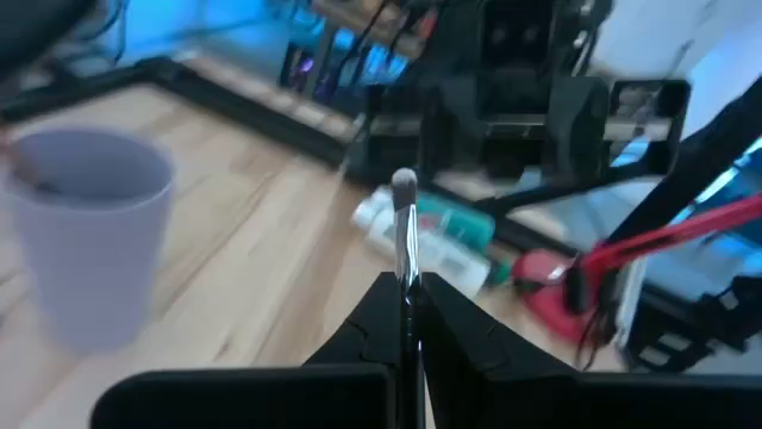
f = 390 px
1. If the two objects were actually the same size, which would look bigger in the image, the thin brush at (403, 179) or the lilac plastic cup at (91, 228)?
the thin brush
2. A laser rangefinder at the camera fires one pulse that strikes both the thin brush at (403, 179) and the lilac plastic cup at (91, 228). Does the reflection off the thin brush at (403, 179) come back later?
no
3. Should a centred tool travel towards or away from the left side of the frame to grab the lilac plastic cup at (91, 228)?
towards
